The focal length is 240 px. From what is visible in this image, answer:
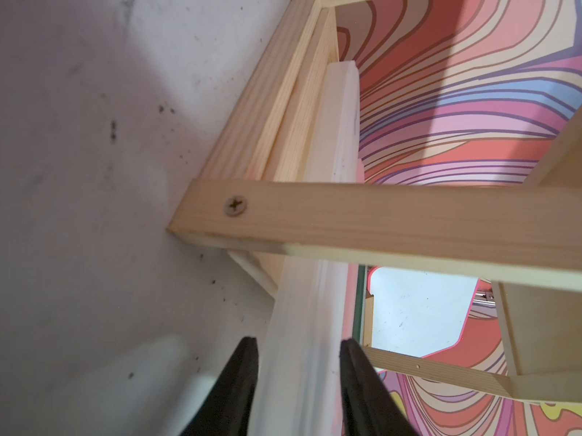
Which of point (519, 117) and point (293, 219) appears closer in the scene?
point (293, 219)

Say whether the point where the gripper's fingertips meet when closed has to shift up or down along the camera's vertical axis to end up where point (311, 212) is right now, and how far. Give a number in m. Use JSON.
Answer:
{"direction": "up", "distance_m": 0.051}

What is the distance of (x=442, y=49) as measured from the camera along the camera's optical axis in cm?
26.5

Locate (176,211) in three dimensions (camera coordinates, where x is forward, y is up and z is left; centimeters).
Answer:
(7.9, 0.2, 3.6)

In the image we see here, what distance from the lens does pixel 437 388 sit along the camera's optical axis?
2.216 ft

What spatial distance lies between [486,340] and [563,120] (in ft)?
2.12

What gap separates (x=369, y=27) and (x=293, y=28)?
0.612 feet

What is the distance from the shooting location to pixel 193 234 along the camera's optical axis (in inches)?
2.92

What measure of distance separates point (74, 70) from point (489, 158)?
1.588 ft

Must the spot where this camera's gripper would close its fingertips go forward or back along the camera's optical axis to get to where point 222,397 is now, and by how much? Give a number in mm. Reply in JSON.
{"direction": "back", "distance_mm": 29}

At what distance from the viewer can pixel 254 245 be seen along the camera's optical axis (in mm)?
70

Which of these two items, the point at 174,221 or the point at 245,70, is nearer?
the point at 174,221

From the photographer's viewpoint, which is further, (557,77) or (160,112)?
(557,77)

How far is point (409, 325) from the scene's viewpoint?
562 millimetres

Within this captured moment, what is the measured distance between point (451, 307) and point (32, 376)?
696 mm

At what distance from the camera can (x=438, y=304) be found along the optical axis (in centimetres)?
54.7

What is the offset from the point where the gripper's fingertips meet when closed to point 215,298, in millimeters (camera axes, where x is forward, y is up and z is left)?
(5, 18, 35)

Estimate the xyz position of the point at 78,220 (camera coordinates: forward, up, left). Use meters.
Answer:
(0.054, -0.001, 0.045)

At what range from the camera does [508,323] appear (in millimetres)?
263

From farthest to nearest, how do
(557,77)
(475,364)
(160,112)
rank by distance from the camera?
(475,364)
(557,77)
(160,112)

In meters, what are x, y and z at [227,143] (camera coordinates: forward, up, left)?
(0.093, 0.026, 0.024)

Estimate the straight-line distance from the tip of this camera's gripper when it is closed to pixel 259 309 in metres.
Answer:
0.05

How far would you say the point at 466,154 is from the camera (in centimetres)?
37.2

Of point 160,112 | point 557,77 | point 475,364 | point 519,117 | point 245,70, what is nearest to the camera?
point 160,112

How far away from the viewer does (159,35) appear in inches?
2.73

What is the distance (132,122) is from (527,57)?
0.39 meters

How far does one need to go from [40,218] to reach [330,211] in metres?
0.06
